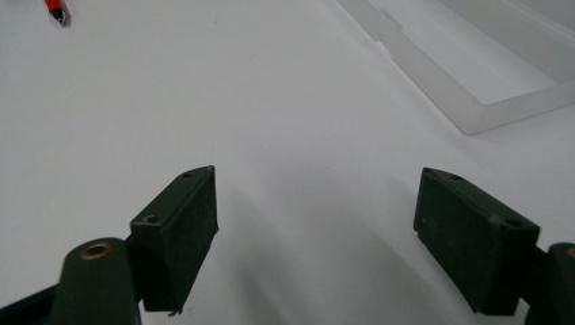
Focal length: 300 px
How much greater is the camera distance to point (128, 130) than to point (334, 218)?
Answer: About 4.1 cm further away.
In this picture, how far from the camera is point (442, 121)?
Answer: 14.8 cm from the camera.
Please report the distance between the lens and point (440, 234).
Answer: It's roughly 8.3 cm from the lens.
